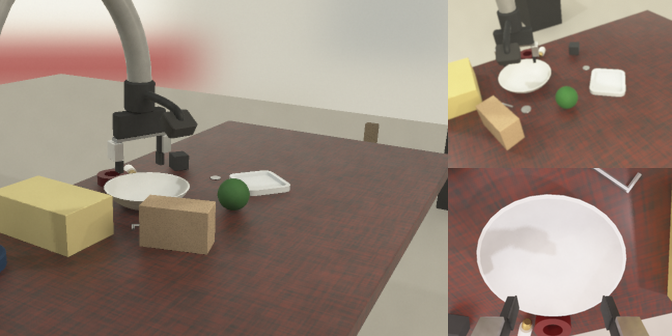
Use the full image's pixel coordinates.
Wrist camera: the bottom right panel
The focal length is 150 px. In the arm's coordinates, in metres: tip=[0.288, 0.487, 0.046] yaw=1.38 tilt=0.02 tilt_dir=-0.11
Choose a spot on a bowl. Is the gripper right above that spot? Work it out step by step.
Bowl: at (551, 255)
Spot straight below the gripper: (559, 262)
Error right in the picture ≈ -0.010 m
Error up in the picture ≈ 0.010 m
Picture right, in the arm's axes = (cos(yaw), sin(yaw)) = (cos(1.38), sin(1.38)) = (0.190, 0.982)
Picture up, in the arm's axes = (-sin(yaw), cos(yaw)) = (-0.982, 0.190)
Move = error right × picture right + error up × picture up = -0.010 × (0.190, 0.982) + 0.010 × (-0.982, 0.190) = (-0.012, -0.008) m
New position = tip + move = (0.288, 0.487) + (-0.012, -0.008) = (0.276, 0.479) m
Distance to move = √((-0.012)² + (-0.008)²) = 0.014 m
Lined up (within 0.02 m)? 0.014 < 0.02, so yes
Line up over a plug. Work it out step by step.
Plug: at (525, 329)
Spot straight below the gripper: (559, 262)
Error right in the picture ≈ -0.055 m
Error up in the picture ≈ -0.121 m
Picture right, in the arm's axes = (cos(yaw), sin(yaw)) = (cos(1.38), sin(1.38)) = (0.190, 0.982)
Picture up, in the arm's axes = (-sin(yaw), cos(yaw)) = (-0.982, 0.190)
Move = error right × picture right + error up × picture up = -0.055 × (0.190, 0.982) + (-0.121) × (-0.982, 0.190) = (0.108, -0.077) m
New position = tip + move = (0.288, 0.487) + (0.108, -0.077) = (0.396, 0.410) m
Distance to move = √(0.108² + (-0.077)²) = 0.133 m
Lined up before the move (within 0.02 m)? 0.133 ≥ 0.02, so no
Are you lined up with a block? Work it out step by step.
Block: at (453, 330)
Spot straight below the gripper: (559, 262)
Error right in the picture ≈ -0.161 m
Error up in the picture ≈ -0.109 m
Picture right, in the arm's axes = (cos(yaw), sin(yaw)) = (cos(1.38), sin(1.38)) = (0.190, 0.982)
Picture up, in the arm's axes = (-sin(yaw), cos(yaw)) = (-0.982, 0.190)
Move = error right × picture right + error up × picture up = -0.161 × (0.190, 0.982) + (-0.109) × (-0.982, 0.190) = (0.076, -0.179) m
New position = tip + move = (0.288, 0.487) + (0.076, -0.179) = (0.364, 0.308) m
Distance to move = √(0.076² + (-0.179)²) = 0.194 m
Lined up (within 0.02 m)? 0.194 ≥ 0.02, so no
